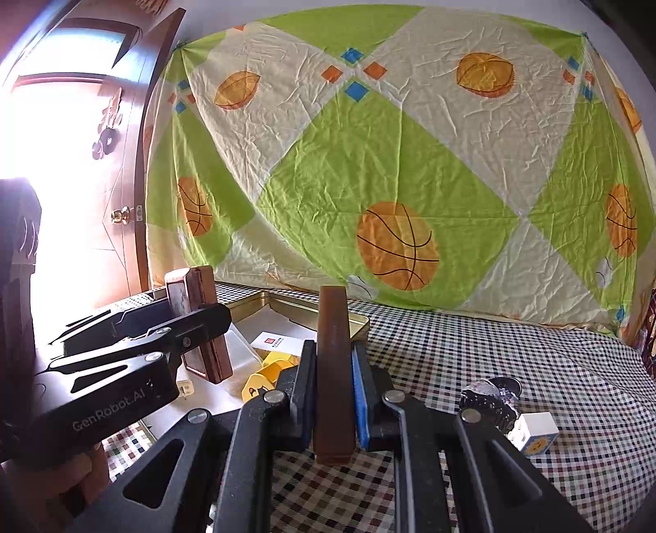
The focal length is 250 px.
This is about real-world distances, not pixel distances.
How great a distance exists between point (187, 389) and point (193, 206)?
20.35 inches

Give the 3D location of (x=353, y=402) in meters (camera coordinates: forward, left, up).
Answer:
(0.090, -0.009, -0.047)

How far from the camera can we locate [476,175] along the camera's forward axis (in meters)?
0.36

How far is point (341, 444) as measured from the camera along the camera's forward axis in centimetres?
7.7

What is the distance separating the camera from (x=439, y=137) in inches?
14.37

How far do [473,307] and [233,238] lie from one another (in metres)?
0.55

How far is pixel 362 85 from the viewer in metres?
0.38

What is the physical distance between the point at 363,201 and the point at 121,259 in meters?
0.89

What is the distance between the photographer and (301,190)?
0.47 meters

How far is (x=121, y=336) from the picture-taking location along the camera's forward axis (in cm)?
11.9

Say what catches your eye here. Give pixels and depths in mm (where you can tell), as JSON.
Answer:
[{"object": "tin", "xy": [287, 301], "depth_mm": 405}, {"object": "yellow toy", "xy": [267, 375], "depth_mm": 194}, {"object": "flat brown bar", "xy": [334, 369], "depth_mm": 101}, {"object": "white block", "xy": [535, 433]}]

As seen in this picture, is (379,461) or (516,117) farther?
(516,117)

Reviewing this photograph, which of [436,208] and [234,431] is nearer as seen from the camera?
[234,431]

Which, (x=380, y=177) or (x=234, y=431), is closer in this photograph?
(x=234, y=431)

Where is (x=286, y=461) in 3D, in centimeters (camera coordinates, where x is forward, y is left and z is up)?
(16.4, 3.6, -14.4)

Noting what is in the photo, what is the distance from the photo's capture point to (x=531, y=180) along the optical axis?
1.061 feet

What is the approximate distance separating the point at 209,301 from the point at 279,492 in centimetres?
14.5

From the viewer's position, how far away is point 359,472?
0.514 ft
